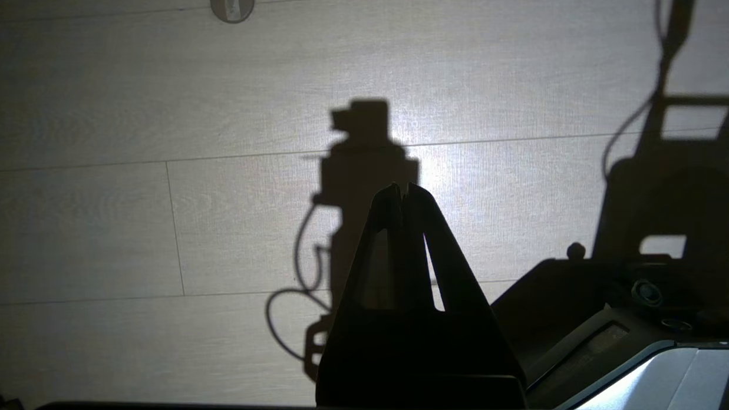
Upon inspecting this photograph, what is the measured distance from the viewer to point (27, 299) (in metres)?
0.582

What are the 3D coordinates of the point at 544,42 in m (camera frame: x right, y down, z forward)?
(0.235, -0.212, 0.500)

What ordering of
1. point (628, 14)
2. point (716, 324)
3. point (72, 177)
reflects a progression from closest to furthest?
point (716, 324) → point (628, 14) → point (72, 177)

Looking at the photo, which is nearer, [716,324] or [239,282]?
[716,324]

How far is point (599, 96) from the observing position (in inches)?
19.94

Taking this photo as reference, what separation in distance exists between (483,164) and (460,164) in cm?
3.1

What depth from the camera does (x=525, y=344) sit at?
0.549 metres

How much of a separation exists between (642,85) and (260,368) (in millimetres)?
667

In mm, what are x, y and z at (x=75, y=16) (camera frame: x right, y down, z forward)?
(-388, -253, 519)

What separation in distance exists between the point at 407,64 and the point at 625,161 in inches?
12.74

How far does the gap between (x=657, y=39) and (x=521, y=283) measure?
1.202 ft

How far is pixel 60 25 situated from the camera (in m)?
0.522

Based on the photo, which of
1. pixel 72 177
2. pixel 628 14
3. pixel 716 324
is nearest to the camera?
pixel 716 324

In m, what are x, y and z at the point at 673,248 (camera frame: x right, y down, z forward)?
(0.432, 0.062, 0.526)

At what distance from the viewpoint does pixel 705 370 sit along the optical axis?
0.961 ft

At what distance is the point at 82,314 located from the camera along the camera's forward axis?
58.0cm

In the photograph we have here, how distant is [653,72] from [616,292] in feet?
0.963

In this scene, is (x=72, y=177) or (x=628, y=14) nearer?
(x=628, y=14)

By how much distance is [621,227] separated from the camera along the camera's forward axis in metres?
0.526

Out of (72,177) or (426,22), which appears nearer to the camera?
(426,22)

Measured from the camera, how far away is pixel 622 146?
513 mm

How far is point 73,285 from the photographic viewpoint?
1.885 feet

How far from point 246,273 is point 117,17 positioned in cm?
38.6
